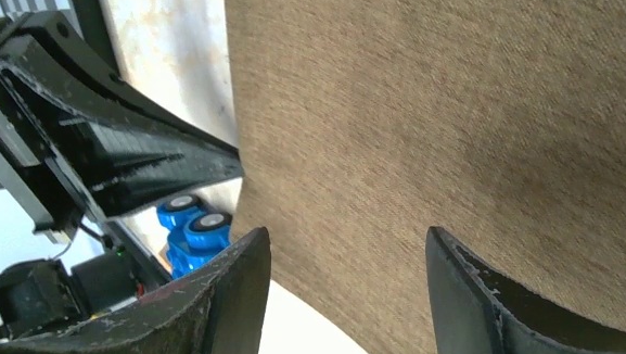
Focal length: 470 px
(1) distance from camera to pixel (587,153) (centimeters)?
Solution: Estimated at 12.0 cm.
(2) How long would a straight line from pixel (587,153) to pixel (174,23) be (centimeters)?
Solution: My estimate is 25.2 cm.
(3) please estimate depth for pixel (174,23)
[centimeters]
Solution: Looks like 29.5 cm.
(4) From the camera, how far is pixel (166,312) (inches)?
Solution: The camera is 3.3 in from pixel (166,312).
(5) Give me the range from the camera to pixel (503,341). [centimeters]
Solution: 7.1 cm or so.
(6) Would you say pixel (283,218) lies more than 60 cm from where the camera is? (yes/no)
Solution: No.
